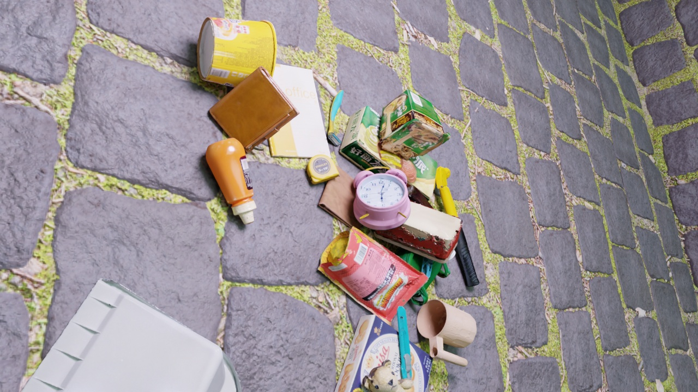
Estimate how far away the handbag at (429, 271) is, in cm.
108.6
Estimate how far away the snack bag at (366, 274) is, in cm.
98.0
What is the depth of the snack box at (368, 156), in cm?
113.4
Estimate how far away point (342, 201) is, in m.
1.033
